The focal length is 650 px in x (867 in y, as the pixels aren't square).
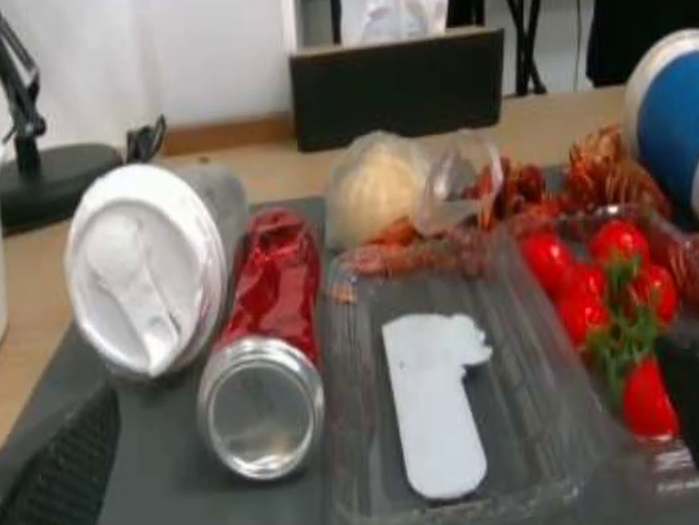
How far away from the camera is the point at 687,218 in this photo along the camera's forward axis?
1.561ft

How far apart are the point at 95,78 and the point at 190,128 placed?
130mm

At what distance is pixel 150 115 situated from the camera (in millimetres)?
799

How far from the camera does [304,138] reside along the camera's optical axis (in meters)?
0.719

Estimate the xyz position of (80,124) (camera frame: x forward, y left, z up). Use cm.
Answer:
(81.0, 33.4, 12.7)

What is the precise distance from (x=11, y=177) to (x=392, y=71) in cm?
39.9

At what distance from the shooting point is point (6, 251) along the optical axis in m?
0.566

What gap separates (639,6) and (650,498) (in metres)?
0.941

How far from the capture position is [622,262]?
0.360 meters

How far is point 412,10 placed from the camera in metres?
0.747

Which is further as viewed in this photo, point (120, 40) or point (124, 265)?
point (120, 40)

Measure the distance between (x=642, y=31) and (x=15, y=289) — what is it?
95.7cm

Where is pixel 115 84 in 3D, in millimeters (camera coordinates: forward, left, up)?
(799, 285, 161)

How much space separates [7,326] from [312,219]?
24.1cm

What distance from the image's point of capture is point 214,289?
35.6 centimetres

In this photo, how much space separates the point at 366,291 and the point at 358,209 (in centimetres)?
6.2

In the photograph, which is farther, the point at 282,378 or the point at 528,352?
the point at 528,352

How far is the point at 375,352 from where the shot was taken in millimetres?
365

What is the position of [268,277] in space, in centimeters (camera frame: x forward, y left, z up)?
(32.1, 4.0, -0.6)

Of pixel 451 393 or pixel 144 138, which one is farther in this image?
pixel 144 138

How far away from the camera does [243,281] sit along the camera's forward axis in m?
0.322

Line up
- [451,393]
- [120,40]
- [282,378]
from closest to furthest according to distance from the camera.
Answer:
[282,378]
[451,393]
[120,40]

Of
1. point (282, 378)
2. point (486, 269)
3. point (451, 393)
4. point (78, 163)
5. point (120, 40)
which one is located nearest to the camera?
point (282, 378)
